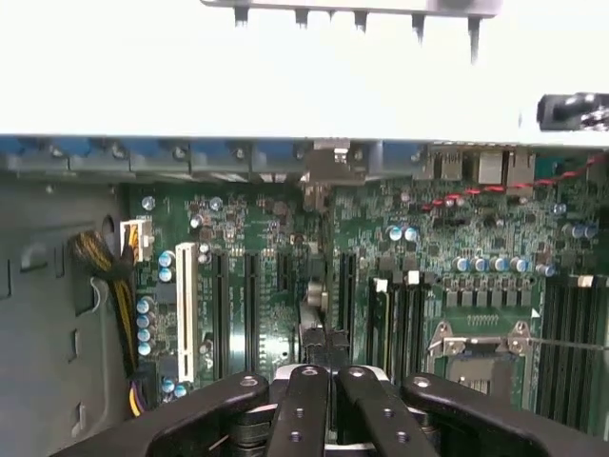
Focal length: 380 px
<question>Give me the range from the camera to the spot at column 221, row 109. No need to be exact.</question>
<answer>Looks like 9 centimeters.</answer>
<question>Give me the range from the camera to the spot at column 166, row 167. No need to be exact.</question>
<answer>Looks like 13 centimeters.</answer>
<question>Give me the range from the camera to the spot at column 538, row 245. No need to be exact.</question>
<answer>Looks like 25 centimeters.</answer>
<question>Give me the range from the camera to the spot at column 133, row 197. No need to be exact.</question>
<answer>Looks like 23 centimeters.</answer>
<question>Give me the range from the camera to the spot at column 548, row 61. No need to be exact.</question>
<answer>Looks like 26 centimeters.</answer>
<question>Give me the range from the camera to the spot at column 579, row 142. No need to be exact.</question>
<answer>Looks like 9 centimeters.</answer>
